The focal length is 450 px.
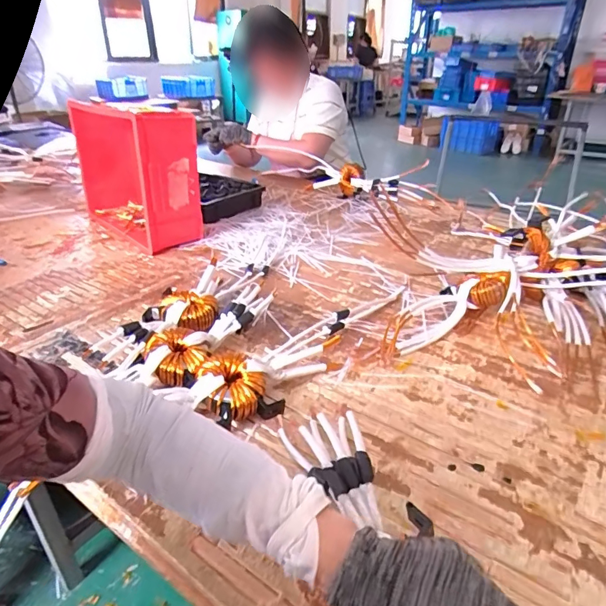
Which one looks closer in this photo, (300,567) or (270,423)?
(300,567)

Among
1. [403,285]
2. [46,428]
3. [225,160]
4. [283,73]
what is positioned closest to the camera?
[46,428]

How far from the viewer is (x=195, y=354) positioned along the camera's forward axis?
616 millimetres

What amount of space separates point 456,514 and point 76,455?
14.40 inches

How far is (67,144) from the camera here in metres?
1.528

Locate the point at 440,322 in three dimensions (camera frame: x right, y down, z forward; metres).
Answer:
(0.238, 0.033, 0.770)

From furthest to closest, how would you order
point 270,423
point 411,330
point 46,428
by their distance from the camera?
1. point 411,330
2. point 270,423
3. point 46,428

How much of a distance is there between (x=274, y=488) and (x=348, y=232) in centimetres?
87.6

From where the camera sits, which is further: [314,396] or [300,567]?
[314,396]

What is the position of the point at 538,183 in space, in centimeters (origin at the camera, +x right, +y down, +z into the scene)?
(69.8, -35.4, 131.9)

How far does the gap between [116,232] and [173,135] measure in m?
0.328

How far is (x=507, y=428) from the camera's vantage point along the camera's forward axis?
1.821 feet

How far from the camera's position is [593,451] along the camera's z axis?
523mm

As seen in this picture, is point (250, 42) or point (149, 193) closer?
point (149, 193)

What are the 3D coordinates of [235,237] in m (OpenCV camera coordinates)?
(-0.166, -0.160, 1.087)

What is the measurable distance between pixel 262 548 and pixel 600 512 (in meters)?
0.358

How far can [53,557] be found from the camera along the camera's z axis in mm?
1031

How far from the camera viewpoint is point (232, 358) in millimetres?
595

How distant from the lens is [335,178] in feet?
4.606

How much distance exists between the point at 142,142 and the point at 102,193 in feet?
1.280

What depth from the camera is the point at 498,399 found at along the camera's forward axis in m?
0.603

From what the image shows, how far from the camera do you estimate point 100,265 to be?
3.186 feet

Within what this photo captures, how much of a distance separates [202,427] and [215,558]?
137 millimetres
